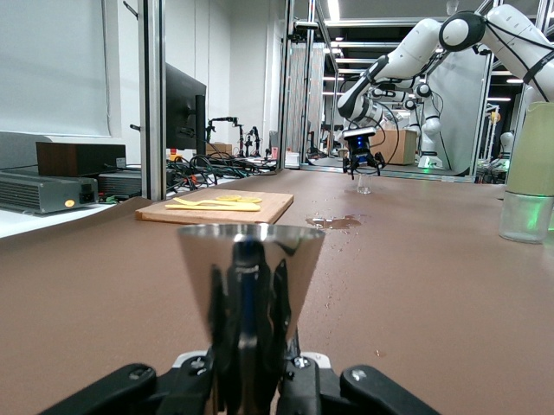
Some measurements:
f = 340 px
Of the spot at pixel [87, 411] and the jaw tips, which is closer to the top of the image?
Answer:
The jaw tips.
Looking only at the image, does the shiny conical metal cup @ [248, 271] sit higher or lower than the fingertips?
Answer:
Higher.
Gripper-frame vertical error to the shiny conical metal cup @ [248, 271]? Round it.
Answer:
5 cm up.
